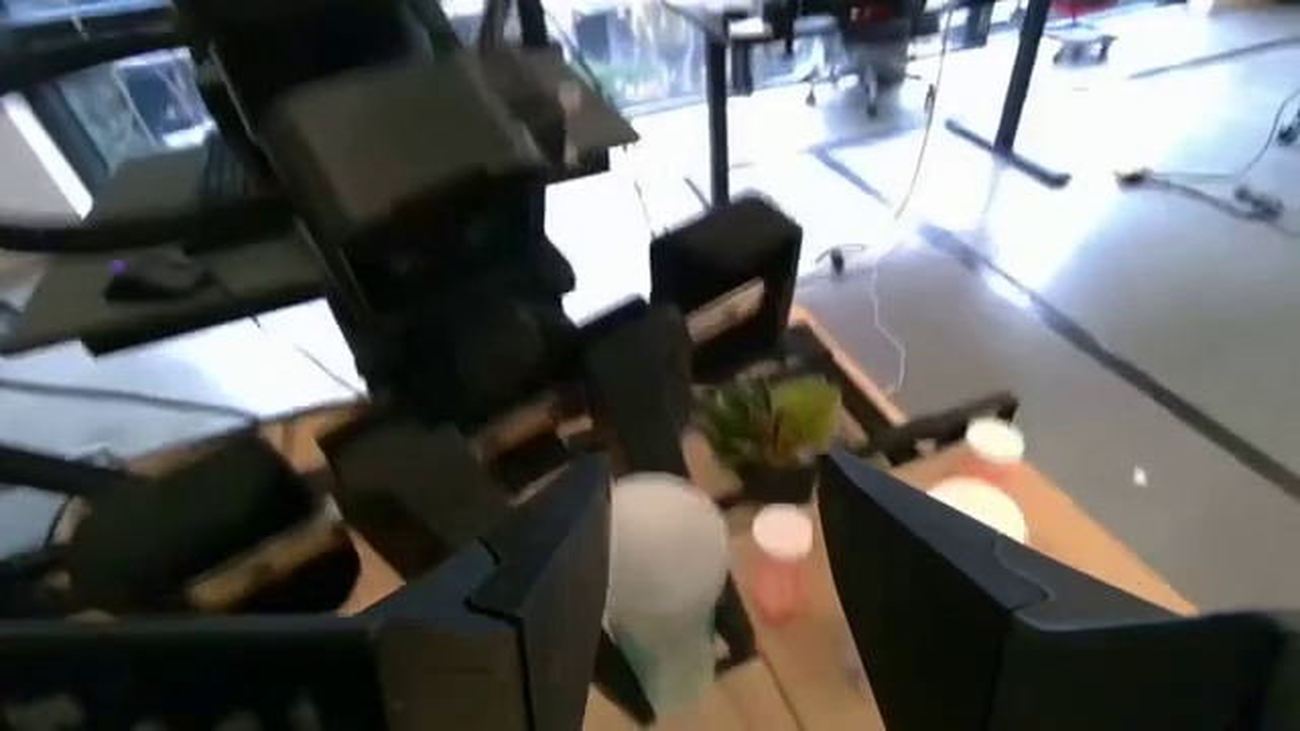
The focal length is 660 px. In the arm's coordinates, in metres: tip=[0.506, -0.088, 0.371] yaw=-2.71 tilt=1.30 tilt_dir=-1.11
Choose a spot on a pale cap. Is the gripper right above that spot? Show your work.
Pale cap: at (665, 539)
Where the gripper would land: (728, 529)
Error right in the picture ≈ -0.011 m
Error up in the picture ≈ -0.002 m
Picture right, in the arm's axes = (cos(yaw), sin(yaw)) = (cos(-2.71), sin(-2.71)) = (-0.908, -0.418)
Picture up, in the arm's axes = (-sin(yaw), cos(yaw)) = (0.418, -0.908)
Move = error right · picture right + error up · picture up = -0.011 · (-0.908, -0.418) + (-0.002) · (0.418, -0.908) = (0.009, 0.006) m
New position = tip + move = (0.506, -0.088) + (0.009, 0.006) = (0.515, -0.082) m
Length of the move = √(0.009² + 0.006²) = 0.011 m
Lined up (within 0.02 m)? 0.011 < 0.02, so yes
